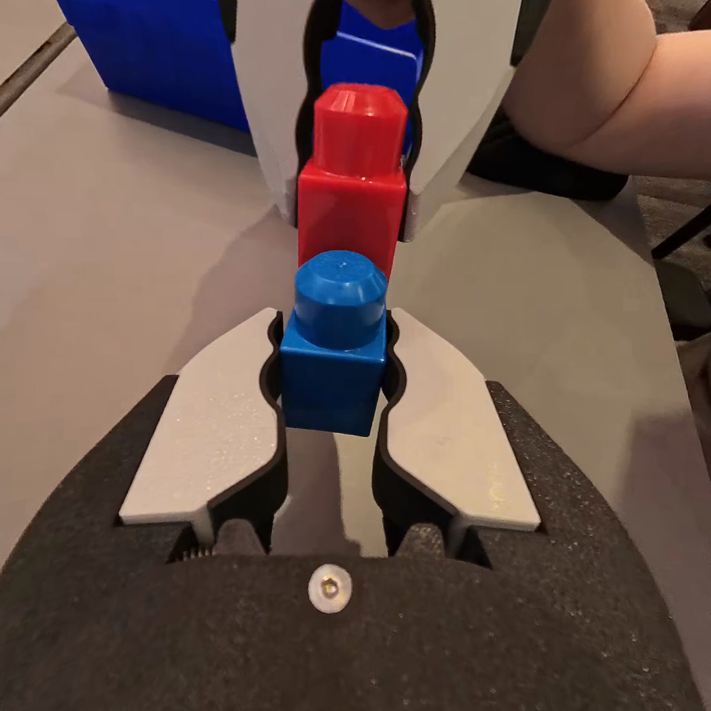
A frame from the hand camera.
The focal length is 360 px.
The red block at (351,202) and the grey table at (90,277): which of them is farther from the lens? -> the grey table
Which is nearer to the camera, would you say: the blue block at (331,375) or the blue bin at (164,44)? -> the blue block
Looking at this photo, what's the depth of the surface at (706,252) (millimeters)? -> ~1455 millimeters
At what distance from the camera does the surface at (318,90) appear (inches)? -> ~4.3 inches
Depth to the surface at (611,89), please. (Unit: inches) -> ~11.0 inches
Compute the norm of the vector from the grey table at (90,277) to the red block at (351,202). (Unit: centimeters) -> ~22.6 centimeters
